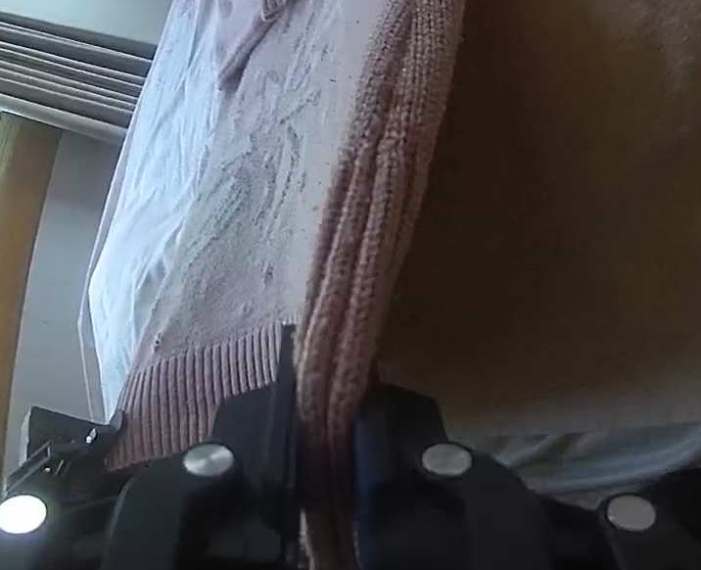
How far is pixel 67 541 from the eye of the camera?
2.83 inches

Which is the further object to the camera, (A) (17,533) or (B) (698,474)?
(B) (698,474)

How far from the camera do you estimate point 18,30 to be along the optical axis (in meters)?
1.48

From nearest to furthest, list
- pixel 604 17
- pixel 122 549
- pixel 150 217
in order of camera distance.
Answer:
pixel 122 549 < pixel 604 17 < pixel 150 217

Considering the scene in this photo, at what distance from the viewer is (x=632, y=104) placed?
184 mm

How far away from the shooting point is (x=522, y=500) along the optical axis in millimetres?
75

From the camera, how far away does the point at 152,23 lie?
186.7 cm

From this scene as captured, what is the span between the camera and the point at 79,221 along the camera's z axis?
1.62 meters

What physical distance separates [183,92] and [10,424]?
109.2 cm

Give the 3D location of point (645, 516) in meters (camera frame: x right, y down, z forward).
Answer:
(0.040, 0.033, 0.071)

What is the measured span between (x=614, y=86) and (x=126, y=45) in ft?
5.92

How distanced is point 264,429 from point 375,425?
1.8 cm

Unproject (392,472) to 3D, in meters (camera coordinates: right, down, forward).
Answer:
(0.006, 0.027, 0.084)

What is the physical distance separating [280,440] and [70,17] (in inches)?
81.08

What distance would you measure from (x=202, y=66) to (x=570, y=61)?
0.67 m

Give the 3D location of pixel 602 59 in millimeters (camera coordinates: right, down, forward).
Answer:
(92, -78, 191)

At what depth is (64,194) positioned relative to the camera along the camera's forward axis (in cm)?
161.0

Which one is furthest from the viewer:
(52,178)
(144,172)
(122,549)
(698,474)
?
(52,178)

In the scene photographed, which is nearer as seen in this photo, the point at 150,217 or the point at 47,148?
the point at 150,217

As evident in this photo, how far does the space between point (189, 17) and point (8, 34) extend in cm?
95.3

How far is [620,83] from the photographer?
0.19 metres

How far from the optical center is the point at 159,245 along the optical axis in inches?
28.73

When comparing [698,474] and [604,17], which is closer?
[604,17]
